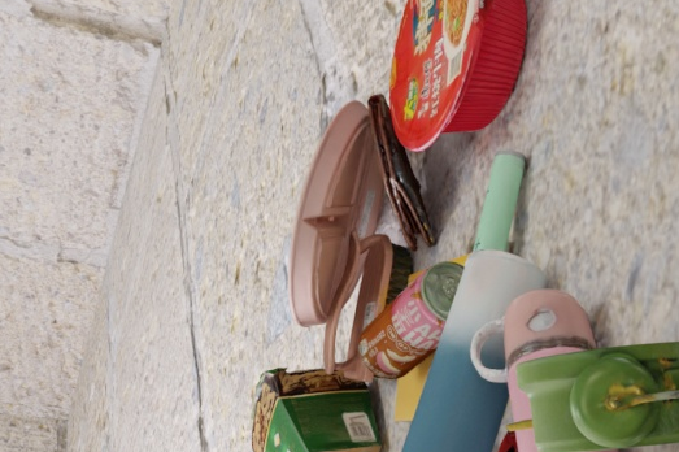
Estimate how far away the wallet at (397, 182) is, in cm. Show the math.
Edges: (369, 97), (424, 244)
Real span across the view ≈ 14.8 cm
Apparent span = √((424 − 369)² + (244 − 97)²) = 157 px
Focal length ≈ 1190 px
Distance from the camera = focal length × real span ÷ apparent span = 1190 × 14.8 ÷ 157 = 112.2 cm
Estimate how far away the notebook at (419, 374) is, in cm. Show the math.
Edges: (455, 259), (396, 421)
Real span across the view ≈ 15.3 cm
Apparent span = √((455 − 396)² + (421 − 259)²) = 172 px
Distance from the camera = focal length × real span ÷ apparent span = 1190 × 15.3 ÷ 172 = 105.9 cm
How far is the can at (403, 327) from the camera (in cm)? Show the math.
Edges: (463, 267), (368, 370)
Real span across the view ≈ 12.2 cm
Apparent span = √((463 − 368)² + (370 − 267)²) = 140 px
Distance from the camera = focal length × real span ÷ apparent span = 1190 × 12.2 ÷ 140 = 103.7 cm
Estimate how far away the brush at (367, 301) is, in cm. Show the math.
Edges: (388, 237), (339, 375)
Real span across the view ≈ 14.4 cm
Apparent span = √((388 − 339)² + (375 − 237)²) = 146 px
Distance from the camera = focal length × real span ÷ apparent span = 1190 × 14.4 ÷ 146 = 117.4 cm
